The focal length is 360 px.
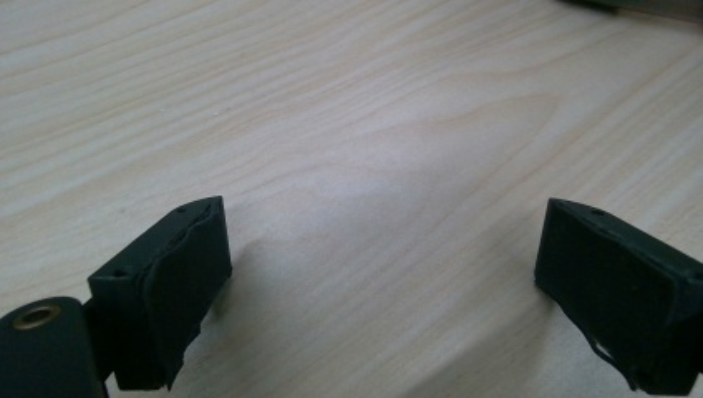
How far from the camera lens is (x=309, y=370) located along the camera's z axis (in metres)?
0.09

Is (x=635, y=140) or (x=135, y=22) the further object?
(x=135, y=22)

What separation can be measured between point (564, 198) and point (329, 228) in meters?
0.07

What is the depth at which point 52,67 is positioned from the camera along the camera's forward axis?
137 millimetres

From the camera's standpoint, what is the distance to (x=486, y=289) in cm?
9.8

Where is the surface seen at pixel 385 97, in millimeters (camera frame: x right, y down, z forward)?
(12, -37, 130)

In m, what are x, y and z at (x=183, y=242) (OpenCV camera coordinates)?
(-0.032, 0.008, 0.069)

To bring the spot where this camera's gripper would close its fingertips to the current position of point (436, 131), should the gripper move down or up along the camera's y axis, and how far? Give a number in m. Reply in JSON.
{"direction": "up", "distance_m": 0.030}

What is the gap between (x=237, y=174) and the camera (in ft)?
0.38

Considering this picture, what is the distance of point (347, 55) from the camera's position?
0.14m

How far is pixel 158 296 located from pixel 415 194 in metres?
0.07

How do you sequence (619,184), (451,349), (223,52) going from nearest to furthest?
(451,349)
(619,184)
(223,52)

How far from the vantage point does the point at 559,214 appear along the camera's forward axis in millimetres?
80

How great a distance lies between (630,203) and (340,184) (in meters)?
0.09

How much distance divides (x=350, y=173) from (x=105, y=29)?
12.3 cm

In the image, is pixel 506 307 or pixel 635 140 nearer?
pixel 506 307

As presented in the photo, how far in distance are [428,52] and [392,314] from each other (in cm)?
10.1

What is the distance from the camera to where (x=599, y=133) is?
12.2 centimetres

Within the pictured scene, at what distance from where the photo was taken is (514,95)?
0.426ft

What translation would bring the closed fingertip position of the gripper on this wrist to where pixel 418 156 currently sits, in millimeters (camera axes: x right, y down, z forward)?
(12, -21, 4)

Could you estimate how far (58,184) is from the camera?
0.11 metres

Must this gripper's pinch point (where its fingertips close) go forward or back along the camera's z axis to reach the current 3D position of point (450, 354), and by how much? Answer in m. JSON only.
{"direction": "back", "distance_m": 0.023}

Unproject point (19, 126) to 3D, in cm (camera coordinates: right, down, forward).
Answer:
(-11.5, -2.5, 12.4)

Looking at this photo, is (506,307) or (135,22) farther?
(135,22)

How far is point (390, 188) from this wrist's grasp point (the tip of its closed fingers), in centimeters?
1.1

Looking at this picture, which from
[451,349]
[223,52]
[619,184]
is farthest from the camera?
[223,52]
